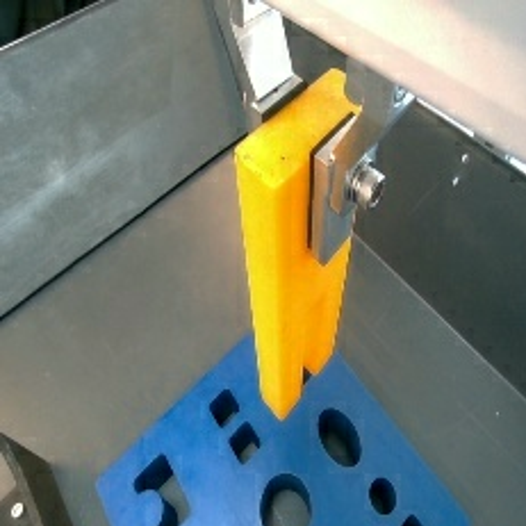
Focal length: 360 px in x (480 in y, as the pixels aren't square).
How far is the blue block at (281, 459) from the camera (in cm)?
32.1
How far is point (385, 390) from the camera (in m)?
0.391
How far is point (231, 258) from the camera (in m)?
0.476
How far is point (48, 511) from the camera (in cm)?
31.3
